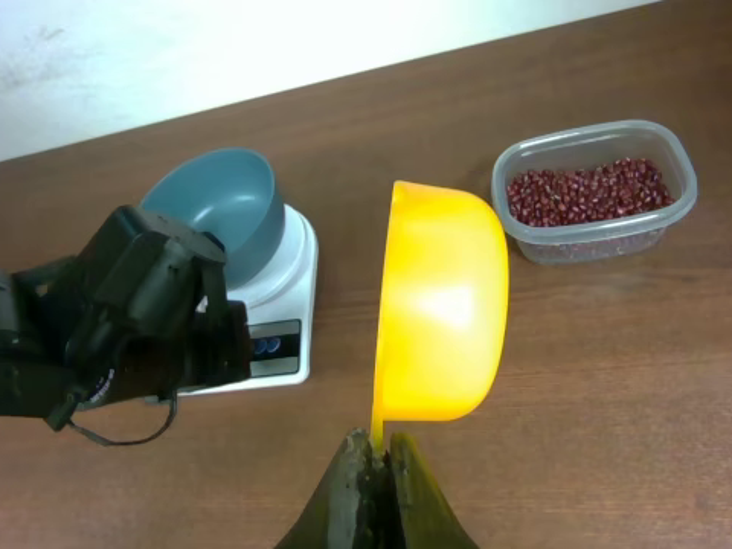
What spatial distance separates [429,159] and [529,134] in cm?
12.0

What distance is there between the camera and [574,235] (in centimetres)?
39.9

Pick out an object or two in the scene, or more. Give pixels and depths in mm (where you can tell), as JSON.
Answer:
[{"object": "scale", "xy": [295, 250], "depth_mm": 528}, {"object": "empty yellow scoop", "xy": [444, 298], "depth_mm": 102}, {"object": "clear tub", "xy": [671, 160]}]

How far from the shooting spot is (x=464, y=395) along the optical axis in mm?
107

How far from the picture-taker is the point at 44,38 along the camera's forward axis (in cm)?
71.6

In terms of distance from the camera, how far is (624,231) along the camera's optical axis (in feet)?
1.272

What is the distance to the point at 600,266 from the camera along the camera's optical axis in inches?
17.82

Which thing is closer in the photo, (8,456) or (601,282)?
(601,282)

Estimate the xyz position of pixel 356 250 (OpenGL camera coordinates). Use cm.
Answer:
(-1.0, 2.6, -55.1)

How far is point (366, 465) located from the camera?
7.8 cm

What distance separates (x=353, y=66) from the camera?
0.729 meters

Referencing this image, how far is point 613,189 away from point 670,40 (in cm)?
29.3

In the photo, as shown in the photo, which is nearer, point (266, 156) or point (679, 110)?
point (679, 110)

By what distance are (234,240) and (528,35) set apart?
48.3 cm

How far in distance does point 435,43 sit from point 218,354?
0.536 metres

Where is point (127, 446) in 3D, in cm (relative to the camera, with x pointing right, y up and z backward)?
(-23.9, -17.2, -50.3)

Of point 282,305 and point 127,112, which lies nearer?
point 282,305

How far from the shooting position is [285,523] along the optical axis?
16.32 inches
